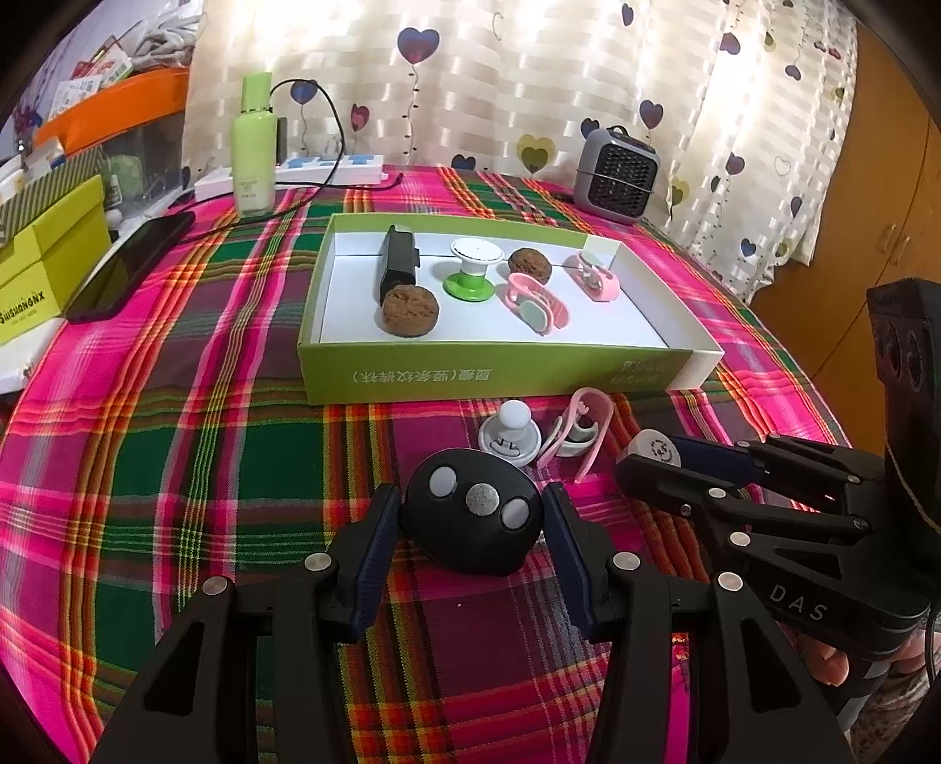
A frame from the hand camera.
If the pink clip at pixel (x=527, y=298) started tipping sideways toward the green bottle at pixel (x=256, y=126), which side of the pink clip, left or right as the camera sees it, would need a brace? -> left
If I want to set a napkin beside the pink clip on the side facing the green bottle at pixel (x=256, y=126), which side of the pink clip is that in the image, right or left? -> left
